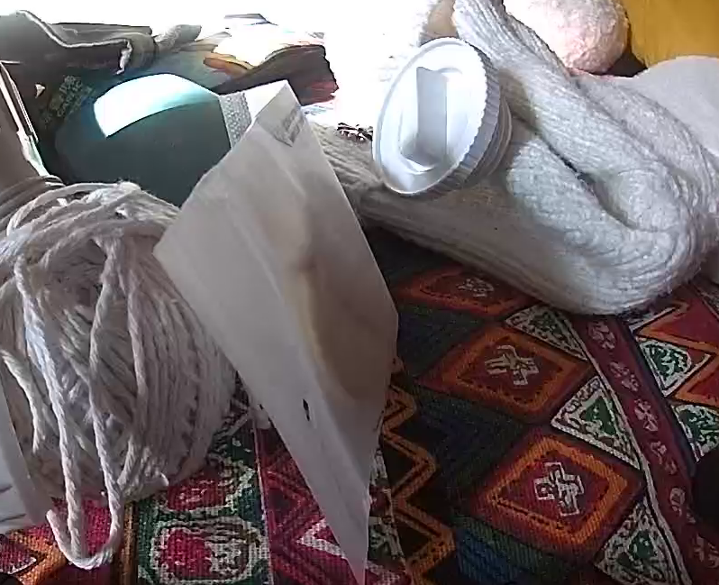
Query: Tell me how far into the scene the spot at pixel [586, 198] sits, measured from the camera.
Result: about 0.166 m
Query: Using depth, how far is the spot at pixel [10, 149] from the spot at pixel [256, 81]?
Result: about 0.203 m
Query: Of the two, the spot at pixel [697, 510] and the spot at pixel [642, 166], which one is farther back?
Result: the spot at pixel [642, 166]
